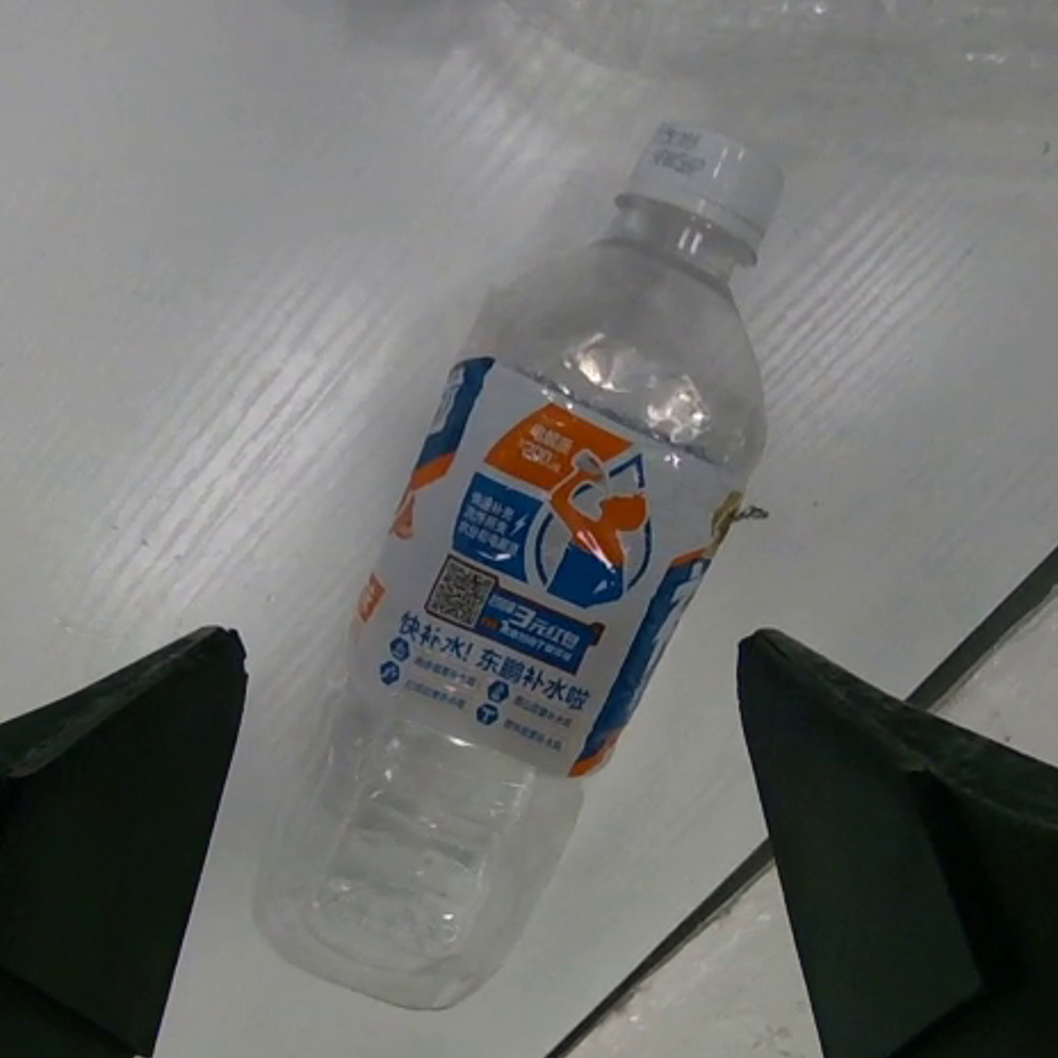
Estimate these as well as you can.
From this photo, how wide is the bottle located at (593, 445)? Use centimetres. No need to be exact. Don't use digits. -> six centimetres
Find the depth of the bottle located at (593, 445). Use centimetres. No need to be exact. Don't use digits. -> sixteen centimetres
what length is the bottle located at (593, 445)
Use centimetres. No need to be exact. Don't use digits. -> twenty centimetres
